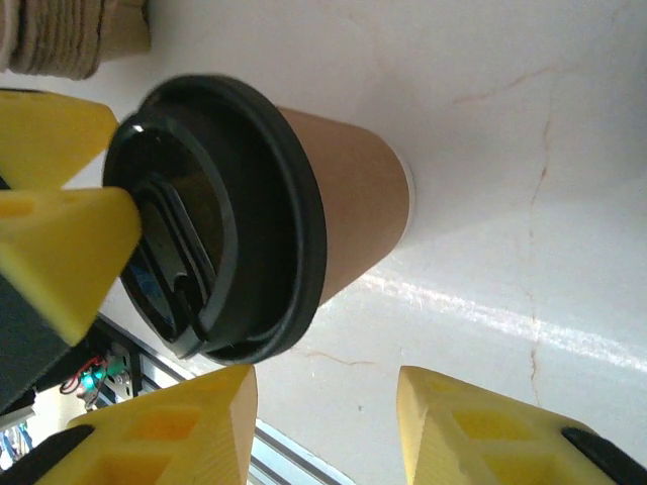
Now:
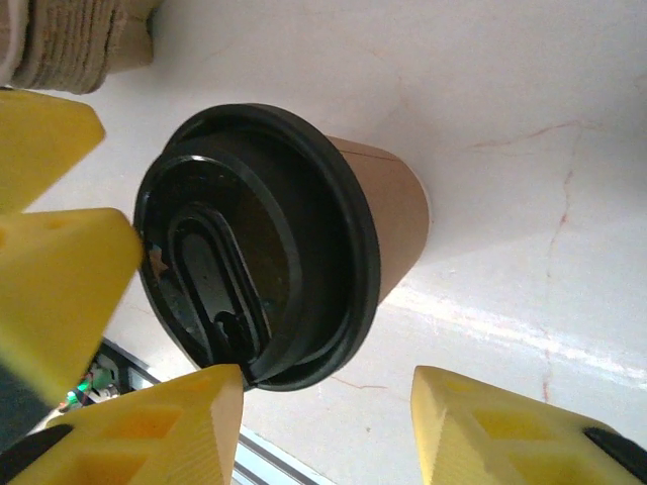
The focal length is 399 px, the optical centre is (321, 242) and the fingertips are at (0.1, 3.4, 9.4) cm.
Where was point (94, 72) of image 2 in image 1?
[89, 56]
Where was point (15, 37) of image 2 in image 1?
[9, 21]
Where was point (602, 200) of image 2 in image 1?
[581, 149]
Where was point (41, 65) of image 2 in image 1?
[36, 48]
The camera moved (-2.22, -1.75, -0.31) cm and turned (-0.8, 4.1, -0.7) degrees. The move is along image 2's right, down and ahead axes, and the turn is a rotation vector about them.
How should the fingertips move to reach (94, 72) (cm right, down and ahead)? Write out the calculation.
Same point in image 1: (89, 56)
Lens distortion: small
Without the rotation = (89, 56) rotated by (0.8, -4.1, 0.7) degrees = (50, 37)
Disparity in x = 50 − 94 = -44 px
Pixels from centre = 50 − 321 = -271 px
Depth = (focal length × move right − pixels from centre × move ahead) / disparity = (399 × (-2.22) − (-271) × (-0.31)) / (-44) = (-885.78 − 84.01) / (-44) = -969.79 / (-44) = 22.0 cm
Right of the camera ≈ -12.7 cm
Down from the camera ≈ -9.5 cm
From the fingertips = (right, down, depth) − fingertips = (-12.7, -9.5, 22.0) − (0.1, 3.4, 9.4) = (-12.8, -12.9, 12.6) cm
Between the fingers? no
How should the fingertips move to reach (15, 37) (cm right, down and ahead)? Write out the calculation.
Same point in image 1: (9, 21)
Lens distortion: small
Without the rotation = (9, 21) rotated by (0.8, -4.1, 0.7) degrees = (-40, -5)
Disparity in x = -40 − 15 = -55 px
Pixels from centre = -40 − 321 = -361 px
Depth = (focal length × move right − pixels from centre × move ahead) / disparity = (399 × (-2.22) − (-361) × (-0.31)) / (-55) = (-885.78 − 111.91) / (-55) = -997.69 / (-55) = 18.1 cm
Right of the camera ≈ -14.0 cm
Down from the camera ≈ -9.4 cm
From the fingertips = (right, down, depth) − fingertips = (-14.0, -9.4, 18.1) − (0.1, 3.4, 9.4) = (-14.1, -12.8, 8.7) cm
Between the fingers? no
